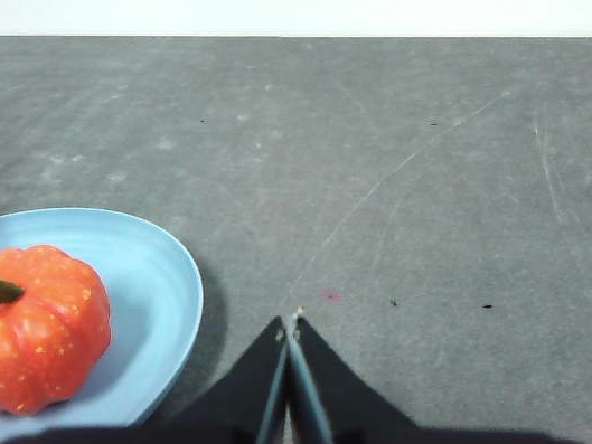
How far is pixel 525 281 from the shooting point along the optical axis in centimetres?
30.6

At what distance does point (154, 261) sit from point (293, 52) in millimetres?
443

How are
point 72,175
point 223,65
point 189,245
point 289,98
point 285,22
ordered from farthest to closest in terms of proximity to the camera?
point 285,22 > point 223,65 > point 289,98 > point 72,175 > point 189,245

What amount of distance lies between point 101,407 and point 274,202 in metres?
0.19

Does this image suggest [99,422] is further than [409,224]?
No

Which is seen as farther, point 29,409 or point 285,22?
point 285,22

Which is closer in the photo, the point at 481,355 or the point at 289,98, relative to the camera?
the point at 481,355

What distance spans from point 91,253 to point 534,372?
265 mm

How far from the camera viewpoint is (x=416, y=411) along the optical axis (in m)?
0.24

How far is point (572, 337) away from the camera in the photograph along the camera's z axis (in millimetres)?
271

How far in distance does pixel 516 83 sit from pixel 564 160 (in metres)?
0.17

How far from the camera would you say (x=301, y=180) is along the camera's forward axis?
0.40m

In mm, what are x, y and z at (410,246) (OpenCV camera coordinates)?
(75, 16, 334)

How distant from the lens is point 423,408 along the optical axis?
23.8 centimetres

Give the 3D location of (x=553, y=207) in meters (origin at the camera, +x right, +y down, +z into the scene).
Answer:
(0.185, -0.010, 0.368)

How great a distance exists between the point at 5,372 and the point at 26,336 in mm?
16

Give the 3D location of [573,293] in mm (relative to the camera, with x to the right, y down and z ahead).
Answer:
(162, 42, 298)

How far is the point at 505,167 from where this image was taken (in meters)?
0.41

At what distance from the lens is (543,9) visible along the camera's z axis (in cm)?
68.5

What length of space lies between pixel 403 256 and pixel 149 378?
171mm

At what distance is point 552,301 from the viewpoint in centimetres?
29.3

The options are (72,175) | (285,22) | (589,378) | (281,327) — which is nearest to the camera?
(281,327)

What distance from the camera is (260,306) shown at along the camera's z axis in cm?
29.2
